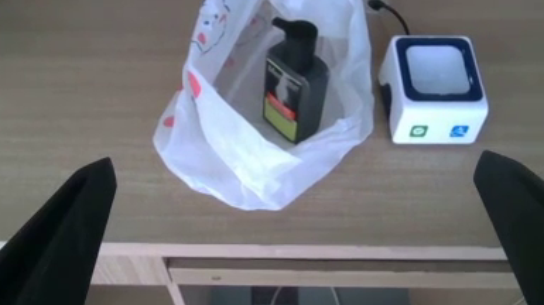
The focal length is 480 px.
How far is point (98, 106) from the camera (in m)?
0.545
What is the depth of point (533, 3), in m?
0.655
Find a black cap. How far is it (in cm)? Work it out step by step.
Location: (301, 33)
Opposite edges: (290, 67), (296, 21)
Span in the image = √((296 - 290)² + (67 - 21)²) = 46 px
Real span ≈ 4.0 cm
Depth = focal length × real span / span in the image = 480 × 4.0 / 46 = 41.7 cm
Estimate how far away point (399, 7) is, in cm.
64.8
